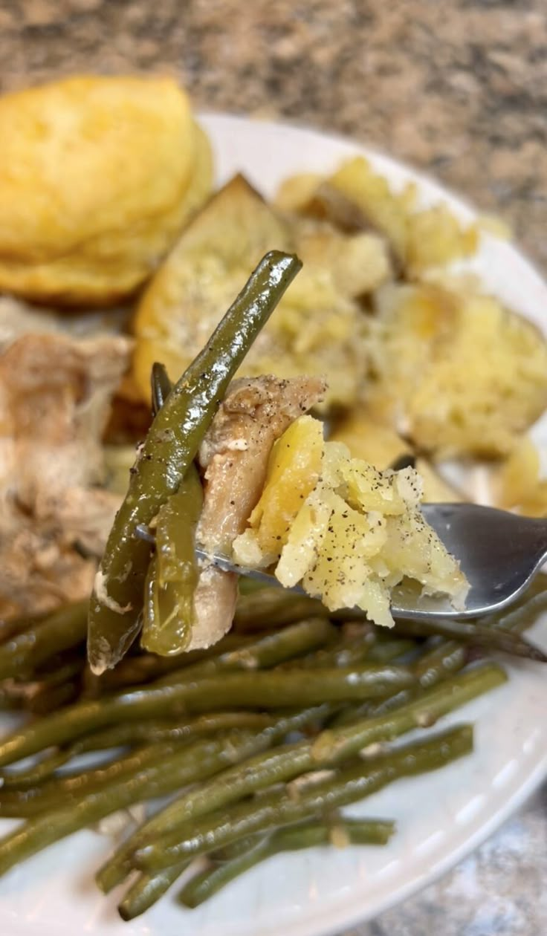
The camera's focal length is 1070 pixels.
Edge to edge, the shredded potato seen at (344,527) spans 2.1 centimetres.
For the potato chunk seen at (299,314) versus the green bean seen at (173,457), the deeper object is the potato chunk.
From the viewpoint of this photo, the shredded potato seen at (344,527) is 15.8 centimetres away.
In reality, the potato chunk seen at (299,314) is 4.1 centimetres wide.
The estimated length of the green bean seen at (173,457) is 6.7 centimetres.
